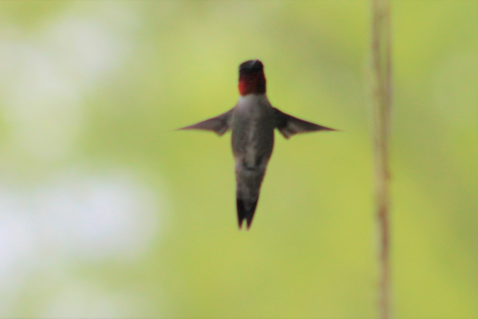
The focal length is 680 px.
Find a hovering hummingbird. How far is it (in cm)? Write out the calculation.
Pixel: (253, 134)
Edges: (247, 227), (257, 60)
Size in pixels = √((257 - 247)² + (227 - 60)²) = 167 px
Physical size ≈ 7.6 cm
Distance from the camera = focal length × physical size / size in pixels = 680 × 7.6 / 167 = 30.9 cm
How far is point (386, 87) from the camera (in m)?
0.295
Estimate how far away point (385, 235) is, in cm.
28.8
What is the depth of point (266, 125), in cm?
30.9
